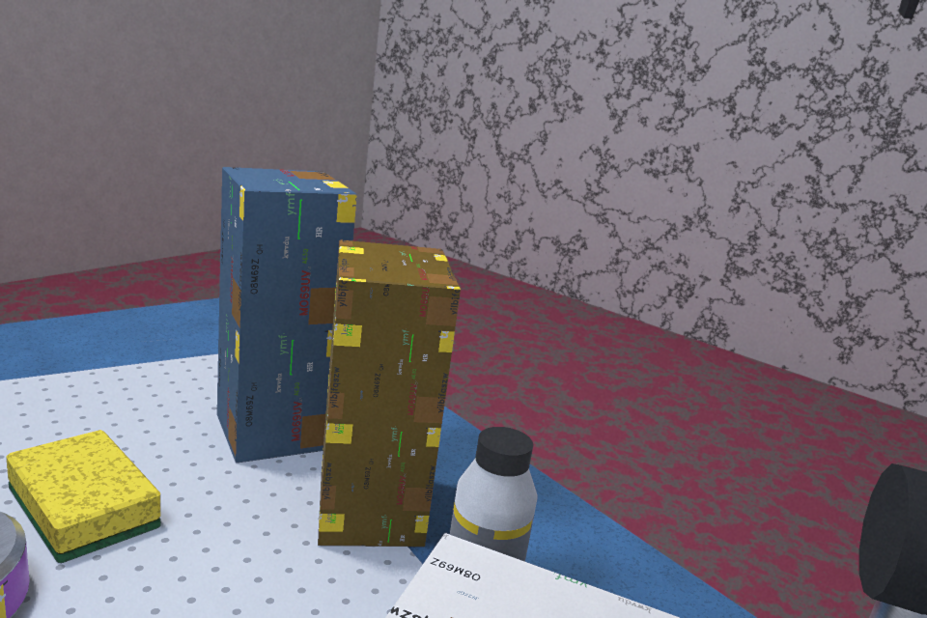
Operator: depth from camera for the sponge at pixel (82, 494)
Robot: About 42.7cm from the camera.
Operator: How far is it from the sponge at pixel (82, 494) over to the box at pixel (385, 393)?
Robot: Just about 18.7cm.
Operator: in the picture how much farther away the spot at pixel (460, 389) is than the spot at pixel (126, 416)
Robot: 209.1cm.
Operator: farther from camera: the spot at pixel (270, 445) or the spot at pixel (646, 309)?
Robot: The spot at pixel (646, 309) is the more distant one.
Operator: Is the spot at pixel (607, 455) farther from the camera than the box at pixel (385, 393)?
Robot: Yep
Operator: What's the distance to the spot at pixel (350, 316) from the camera position?
Robot: The depth is 40.1cm.
